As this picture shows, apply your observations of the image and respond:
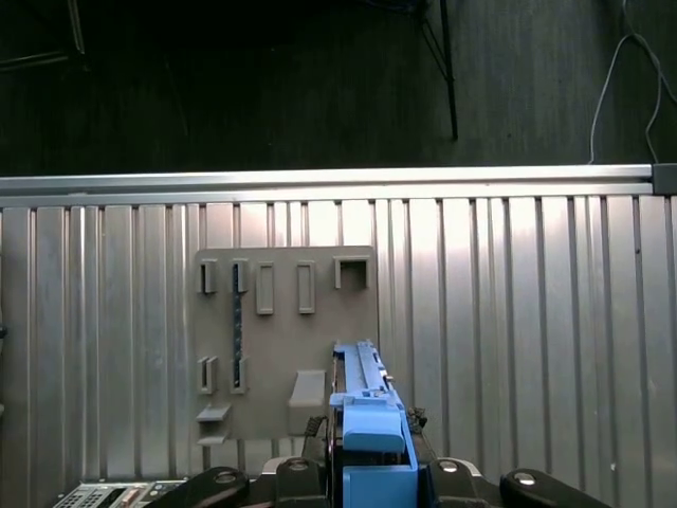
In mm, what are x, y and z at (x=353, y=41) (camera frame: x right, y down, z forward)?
(47, -665, 1279)

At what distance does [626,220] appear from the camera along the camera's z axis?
49.2cm

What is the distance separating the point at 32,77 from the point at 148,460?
134.4 cm

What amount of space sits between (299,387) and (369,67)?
1.14 metres

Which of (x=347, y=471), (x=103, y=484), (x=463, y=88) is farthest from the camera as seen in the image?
(x=463, y=88)

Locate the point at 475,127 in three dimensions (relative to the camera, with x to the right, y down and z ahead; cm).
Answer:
(41.6, -39.7, 126.6)

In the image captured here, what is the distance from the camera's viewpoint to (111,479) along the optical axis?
1.544ft

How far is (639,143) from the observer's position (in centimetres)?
127.6

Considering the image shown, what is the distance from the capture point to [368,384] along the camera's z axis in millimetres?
172

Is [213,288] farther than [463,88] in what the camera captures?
No

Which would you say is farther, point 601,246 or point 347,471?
point 601,246

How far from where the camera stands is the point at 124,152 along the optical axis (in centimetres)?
127.2

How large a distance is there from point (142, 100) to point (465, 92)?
3.260 feet

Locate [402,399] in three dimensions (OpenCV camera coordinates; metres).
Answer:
(0.074, 0.162, 0.481)

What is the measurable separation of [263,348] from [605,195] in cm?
43.9

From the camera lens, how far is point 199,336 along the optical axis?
472 millimetres

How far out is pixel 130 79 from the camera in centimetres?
128.3

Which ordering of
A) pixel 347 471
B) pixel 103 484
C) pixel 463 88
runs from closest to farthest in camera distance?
pixel 347 471 → pixel 103 484 → pixel 463 88

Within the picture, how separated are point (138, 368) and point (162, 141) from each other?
980mm

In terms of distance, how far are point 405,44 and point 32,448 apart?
131.0 centimetres

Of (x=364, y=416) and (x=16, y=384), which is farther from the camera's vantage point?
(x=16, y=384)

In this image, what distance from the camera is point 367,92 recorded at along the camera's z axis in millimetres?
1270

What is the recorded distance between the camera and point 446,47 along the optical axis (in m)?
1.12
